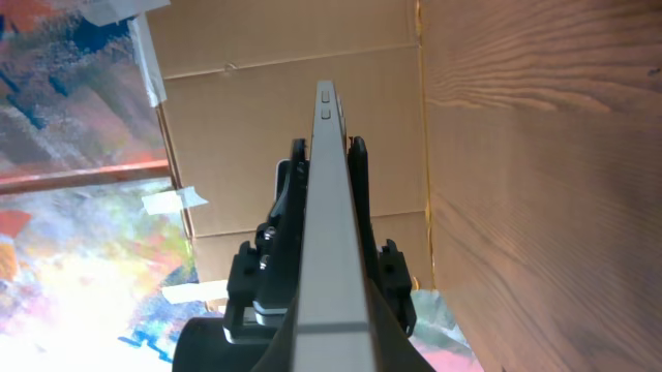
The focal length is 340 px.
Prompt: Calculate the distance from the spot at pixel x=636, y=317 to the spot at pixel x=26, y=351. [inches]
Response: Around 52.6 in.

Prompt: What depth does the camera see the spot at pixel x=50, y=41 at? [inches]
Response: Around 29.4 in.

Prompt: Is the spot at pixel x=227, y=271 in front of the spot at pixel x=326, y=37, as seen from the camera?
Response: No.

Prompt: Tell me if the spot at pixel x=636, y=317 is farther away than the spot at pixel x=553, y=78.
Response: No.

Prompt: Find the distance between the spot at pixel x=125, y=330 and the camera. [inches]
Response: Around 36.6 in.

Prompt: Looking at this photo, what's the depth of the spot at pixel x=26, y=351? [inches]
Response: Around 37.1 in.

